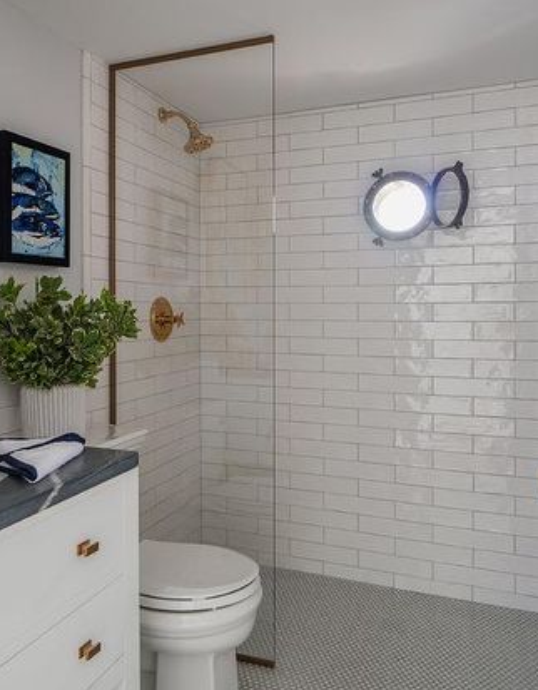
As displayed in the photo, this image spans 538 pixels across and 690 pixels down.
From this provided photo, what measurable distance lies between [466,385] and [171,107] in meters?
1.83

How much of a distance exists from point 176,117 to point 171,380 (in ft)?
3.60

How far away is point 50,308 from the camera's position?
6.60ft

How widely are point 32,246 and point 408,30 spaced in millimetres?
1576

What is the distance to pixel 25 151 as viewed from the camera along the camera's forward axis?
216 centimetres

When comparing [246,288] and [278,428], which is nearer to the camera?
[246,288]

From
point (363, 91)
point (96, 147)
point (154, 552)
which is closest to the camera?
point (154, 552)

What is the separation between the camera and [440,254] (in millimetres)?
3194

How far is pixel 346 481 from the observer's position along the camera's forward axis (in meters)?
3.37

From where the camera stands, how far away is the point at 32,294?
89.3 inches

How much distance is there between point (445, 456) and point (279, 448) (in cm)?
83

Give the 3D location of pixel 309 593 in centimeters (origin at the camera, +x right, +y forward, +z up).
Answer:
(20, 319, -122)

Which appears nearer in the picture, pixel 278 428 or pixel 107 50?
pixel 107 50

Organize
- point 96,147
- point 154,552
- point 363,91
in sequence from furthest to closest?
1. point 363,91
2. point 96,147
3. point 154,552

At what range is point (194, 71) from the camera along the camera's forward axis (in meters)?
2.64

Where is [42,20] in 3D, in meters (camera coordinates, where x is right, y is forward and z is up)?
(-0.79, 2.29, 1.13)

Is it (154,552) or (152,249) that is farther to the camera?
(152,249)

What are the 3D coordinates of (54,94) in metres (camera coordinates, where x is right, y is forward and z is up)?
(-0.78, 2.37, 0.91)

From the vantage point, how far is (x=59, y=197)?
236 centimetres

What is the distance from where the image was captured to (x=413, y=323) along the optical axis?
10.7 feet

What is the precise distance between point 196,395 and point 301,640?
1.11 meters

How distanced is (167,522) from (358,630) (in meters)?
0.95

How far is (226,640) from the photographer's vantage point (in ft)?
6.39
